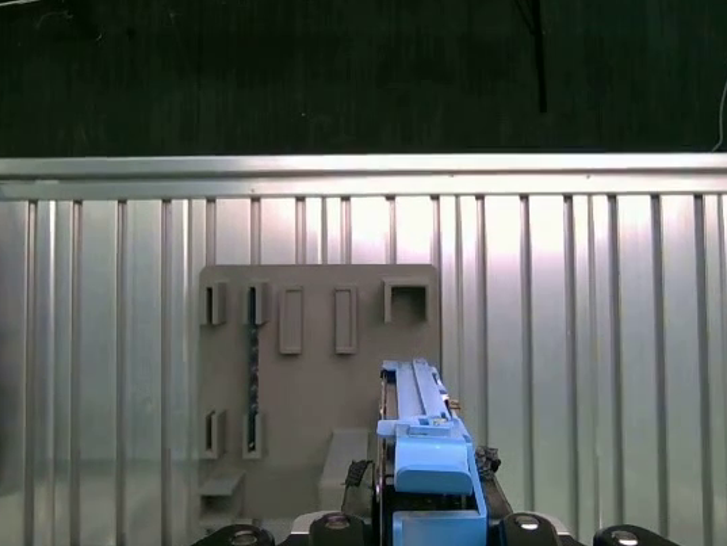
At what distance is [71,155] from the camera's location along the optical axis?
1315 millimetres

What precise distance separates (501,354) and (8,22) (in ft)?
4.846

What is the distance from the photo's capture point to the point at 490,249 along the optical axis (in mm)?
469

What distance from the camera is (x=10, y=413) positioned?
0.478 meters

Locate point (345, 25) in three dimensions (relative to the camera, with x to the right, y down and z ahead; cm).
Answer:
(-4.3, -60.5, 129.1)

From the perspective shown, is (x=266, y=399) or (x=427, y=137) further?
(x=427, y=137)

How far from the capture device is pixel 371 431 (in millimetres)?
459

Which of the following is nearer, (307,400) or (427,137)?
(307,400)

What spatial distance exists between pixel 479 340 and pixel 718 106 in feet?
3.938

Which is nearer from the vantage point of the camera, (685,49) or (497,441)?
(497,441)

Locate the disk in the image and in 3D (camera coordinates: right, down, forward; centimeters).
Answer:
(423, 431), at (1.5, 4.0, 13.5)

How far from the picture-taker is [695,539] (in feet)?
1.501

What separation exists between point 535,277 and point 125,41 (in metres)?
1.258

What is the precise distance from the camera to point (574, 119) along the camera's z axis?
1264 millimetres

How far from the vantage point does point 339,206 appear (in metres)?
0.473

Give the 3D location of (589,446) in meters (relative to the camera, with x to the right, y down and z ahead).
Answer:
(0.198, 0.152, 0.462)

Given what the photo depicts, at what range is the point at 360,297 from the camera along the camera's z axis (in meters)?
0.461

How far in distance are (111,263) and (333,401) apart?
22.9cm
